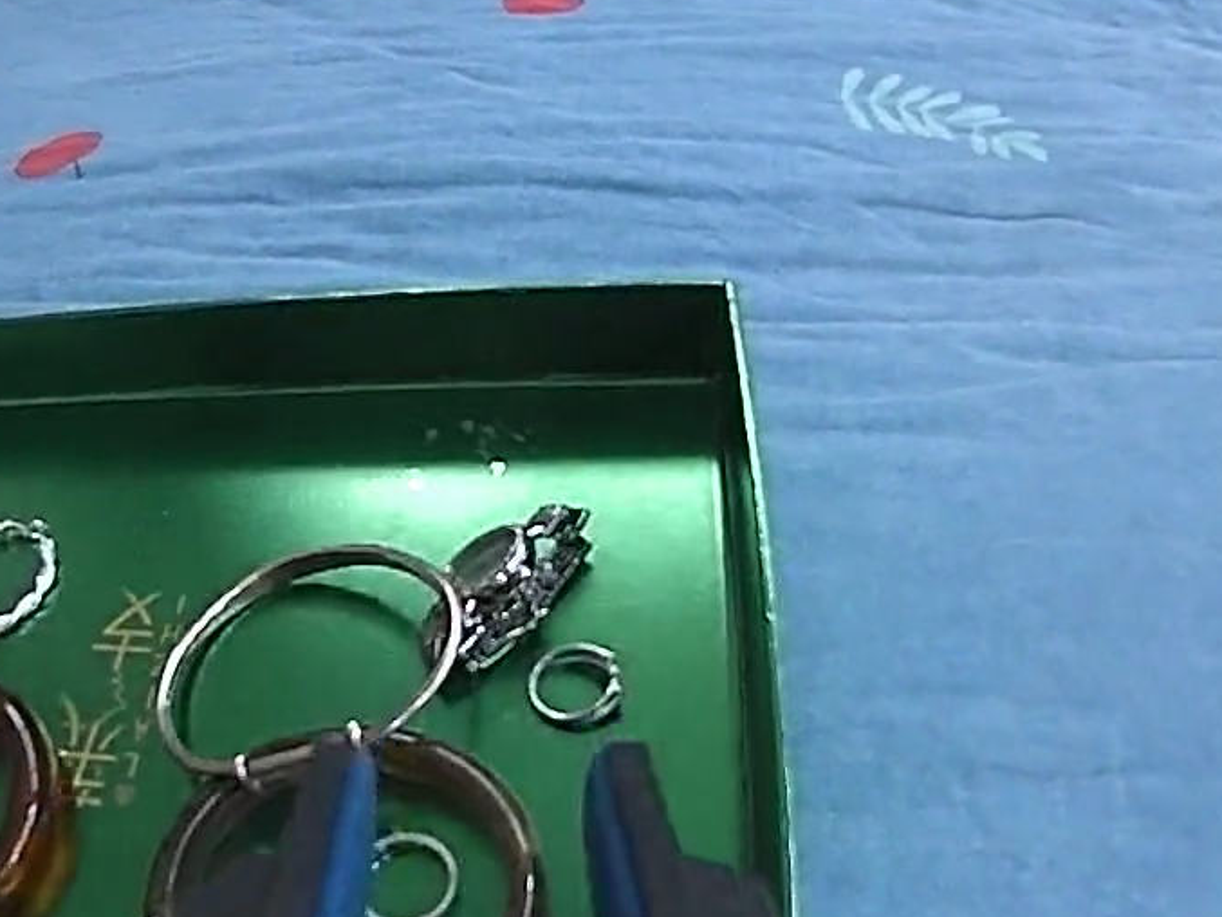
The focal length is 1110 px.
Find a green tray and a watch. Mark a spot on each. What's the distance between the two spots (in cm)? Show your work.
Green tray: at (179, 450), depth ≈ 30.7 cm
Watch: at (509, 573), depth ≈ 24.1 cm
Difference across the image ≈ 9.6 cm
Depth difference = 30.7 - 24.1 = 6.6 cm
Total distance = √(difference across the image² + depth difference²) = √(9.6² + 6.6²) = 11.6 cm
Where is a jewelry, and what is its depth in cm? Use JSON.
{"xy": [569, 654], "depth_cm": 23.9}
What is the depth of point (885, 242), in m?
0.349
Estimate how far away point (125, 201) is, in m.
0.428
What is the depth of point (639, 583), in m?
0.256
